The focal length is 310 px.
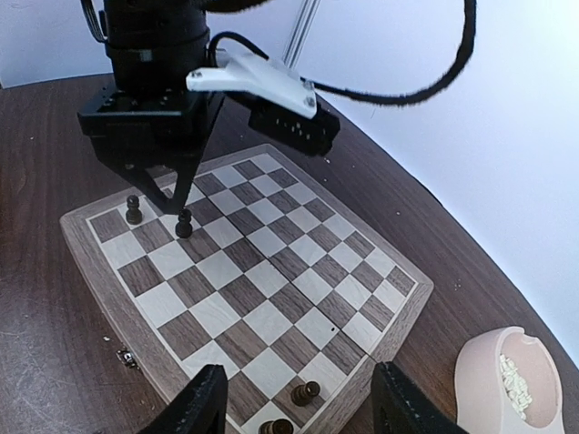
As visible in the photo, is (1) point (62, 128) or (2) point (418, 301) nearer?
(2) point (418, 301)

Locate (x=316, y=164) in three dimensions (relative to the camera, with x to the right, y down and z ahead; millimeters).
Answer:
(41, -81, 471)

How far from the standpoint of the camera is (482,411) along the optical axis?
215 millimetres

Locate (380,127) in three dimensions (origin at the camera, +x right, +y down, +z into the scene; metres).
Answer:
(0.197, -0.193, 0.629)

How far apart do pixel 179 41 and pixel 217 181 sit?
20.8 centimetres

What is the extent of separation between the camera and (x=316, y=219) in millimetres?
342

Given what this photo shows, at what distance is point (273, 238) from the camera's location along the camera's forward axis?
30.0 centimetres

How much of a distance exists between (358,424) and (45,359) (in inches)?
10.13

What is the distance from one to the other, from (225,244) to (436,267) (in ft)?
0.953

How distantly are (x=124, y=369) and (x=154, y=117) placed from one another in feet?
0.601

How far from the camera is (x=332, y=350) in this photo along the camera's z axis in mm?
234

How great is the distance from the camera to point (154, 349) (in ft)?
0.624

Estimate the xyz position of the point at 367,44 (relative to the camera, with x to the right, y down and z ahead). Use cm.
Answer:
(17.3, -38.7, 60.2)

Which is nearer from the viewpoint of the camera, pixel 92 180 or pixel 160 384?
pixel 160 384

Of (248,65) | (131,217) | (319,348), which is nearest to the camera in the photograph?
(248,65)

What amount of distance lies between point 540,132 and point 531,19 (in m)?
0.198

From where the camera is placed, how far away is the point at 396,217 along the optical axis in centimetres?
44.5

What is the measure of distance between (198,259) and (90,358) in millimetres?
125

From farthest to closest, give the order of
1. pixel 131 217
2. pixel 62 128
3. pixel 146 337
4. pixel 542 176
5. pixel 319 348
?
pixel 542 176, pixel 62 128, pixel 131 217, pixel 319 348, pixel 146 337

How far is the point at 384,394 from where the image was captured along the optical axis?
0.269ft

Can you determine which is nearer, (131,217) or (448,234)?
(131,217)

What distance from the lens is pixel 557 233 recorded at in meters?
0.382

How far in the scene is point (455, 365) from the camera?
0.935ft
